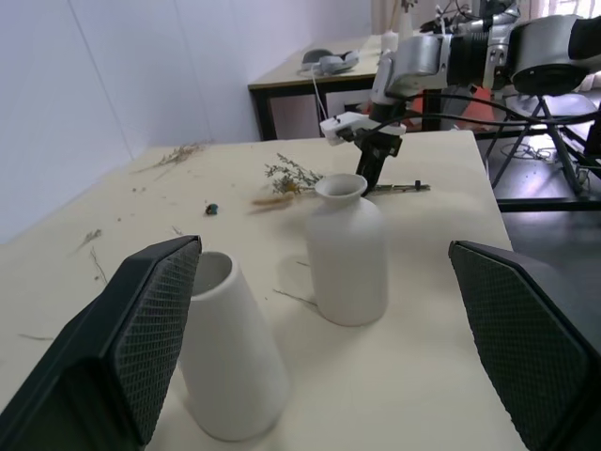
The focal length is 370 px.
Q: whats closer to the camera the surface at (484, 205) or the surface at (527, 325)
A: The surface at (527, 325).
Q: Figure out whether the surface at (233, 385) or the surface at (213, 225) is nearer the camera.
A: The surface at (233, 385).
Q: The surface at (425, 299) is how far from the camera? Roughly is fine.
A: 35 centimeters.
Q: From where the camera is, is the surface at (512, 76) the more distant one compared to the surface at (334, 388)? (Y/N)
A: Y.
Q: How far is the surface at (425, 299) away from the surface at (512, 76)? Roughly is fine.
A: 23 centimeters.
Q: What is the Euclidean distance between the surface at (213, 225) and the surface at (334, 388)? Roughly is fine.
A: 32 centimeters.
